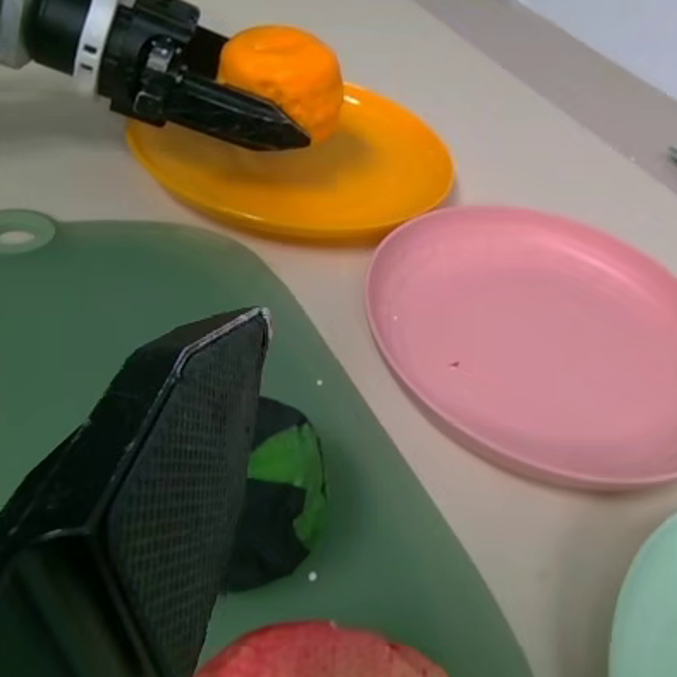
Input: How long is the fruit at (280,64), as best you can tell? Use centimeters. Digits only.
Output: 6.6
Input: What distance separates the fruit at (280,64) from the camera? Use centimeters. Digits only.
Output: 35.7
